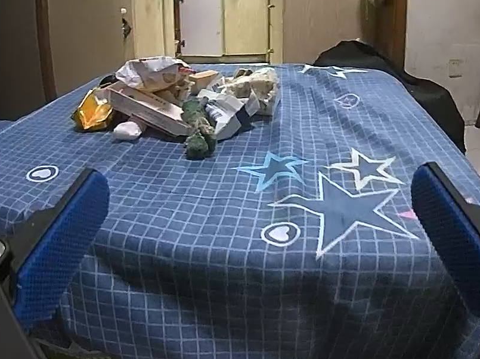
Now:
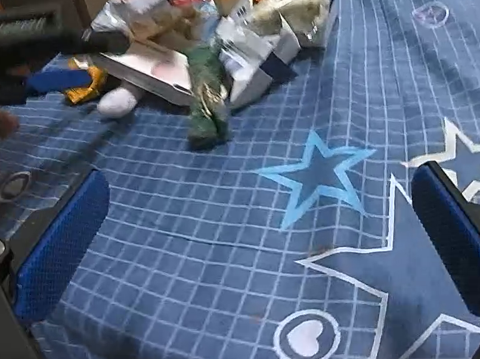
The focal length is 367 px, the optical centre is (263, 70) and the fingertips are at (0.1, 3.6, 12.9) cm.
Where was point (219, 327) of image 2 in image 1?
[226, 232]
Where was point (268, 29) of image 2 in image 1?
[240, 94]
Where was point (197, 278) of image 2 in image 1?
[206, 213]
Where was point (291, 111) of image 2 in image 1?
[253, 143]
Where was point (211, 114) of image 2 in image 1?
[204, 137]
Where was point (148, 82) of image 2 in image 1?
[155, 117]
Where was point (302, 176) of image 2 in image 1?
[264, 171]
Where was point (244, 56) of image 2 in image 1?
[223, 109]
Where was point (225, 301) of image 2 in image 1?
[227, 221]
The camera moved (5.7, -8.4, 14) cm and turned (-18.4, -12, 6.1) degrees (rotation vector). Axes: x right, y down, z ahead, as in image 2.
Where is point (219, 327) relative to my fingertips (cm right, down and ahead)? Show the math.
In image 1: (226, 232)
Lens distortion: too large to triangulate
Estimated depth ≈ 13.6 cm
Right of the camera ≈ -2.0 cm
Down from the camera ≈ 11.7 cm
From the fingertips = (right, down, depth) - fingertips = (-2.0, 11.7, 13.6) - (0.1, 3.6, 12.9) = (-2.1, 8.1, 0.7) cm
Is that point where the fingertips would close? no
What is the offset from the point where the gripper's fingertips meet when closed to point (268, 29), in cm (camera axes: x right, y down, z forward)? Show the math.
In image 1: (240, 94)
Lens distortion: small
Corrected for the turn = (240, 94) rotated by (18.4, 12, -6.1) degrees = (315, -28)
Parallax in y = -28 - 29 = -57 px
Pixels from centre = -28 - 70 = -98 px
Depth = (focal length * move down - pixels from centre * move ahead) / parallax = (367 * (-8.4) - (-98) * 14) / (-57) = (-3082.8 - (-1372)) / (-57) = -1710.8 / (-57) = 30.0 cm
Right of the camera = (x - centre x) * depth / focal length = (268 - 263) * 30.0 / 367 = 0.4 cm
Down from the camera = (y - centre y) * depth / focal length = (29 - 70) * 30.0 / 367 = -3.4 cm
From the fingertips = (right, down, depth) - fingertips = (0.4, -3.4, 30.0) - (0.1, 3.6, 12.9) = (0.3, -7.0, 17.1) cm
Is that point where the fingertips would close? no
